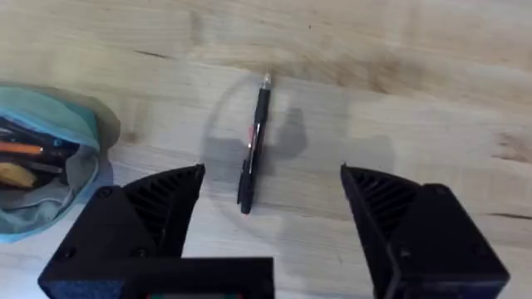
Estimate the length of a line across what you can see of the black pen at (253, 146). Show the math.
True span ≈ 14.2 cm
Edge pixels: (242, 213), (267, 73)
Span in pixels = √((267 − 242)² + (213 − 73)²) = 142 px
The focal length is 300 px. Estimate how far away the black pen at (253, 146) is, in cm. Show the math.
Depth = focal length × true span ÷ span in pixels = 300 × 14.2 ÷ 142 = 30.0 cm
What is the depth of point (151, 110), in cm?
30.1
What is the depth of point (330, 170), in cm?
31.1
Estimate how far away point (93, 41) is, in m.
0.293
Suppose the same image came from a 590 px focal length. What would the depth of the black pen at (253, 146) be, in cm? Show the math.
Depth = focal length × true span ÷ span in pixels = 590 × 14.2 ÷ 142 = 59.0 cm
